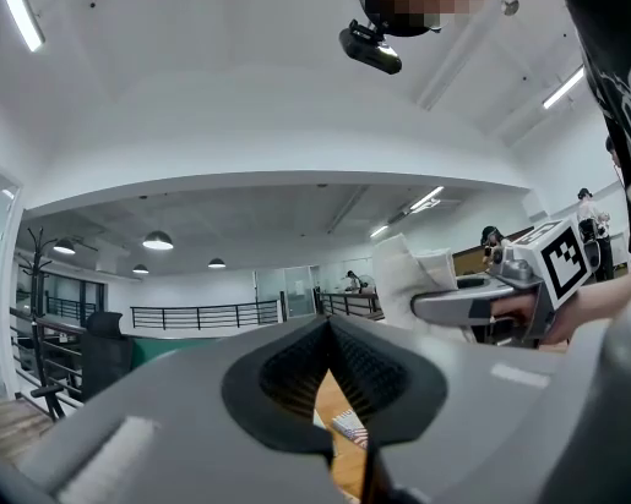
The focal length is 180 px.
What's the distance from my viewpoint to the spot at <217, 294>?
6626 millimeters.
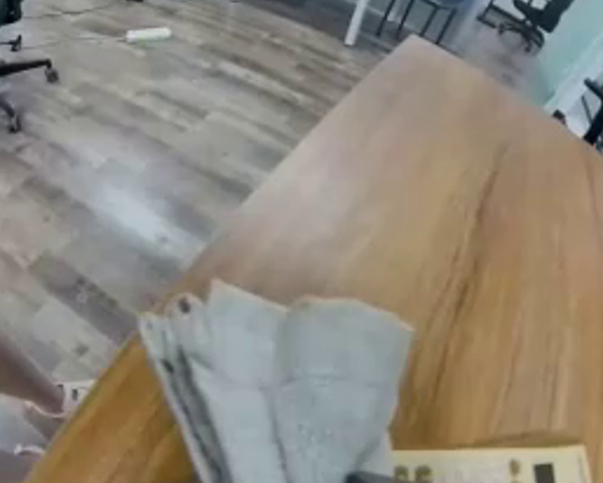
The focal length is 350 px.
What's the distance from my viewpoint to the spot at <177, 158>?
1185 millimeters.
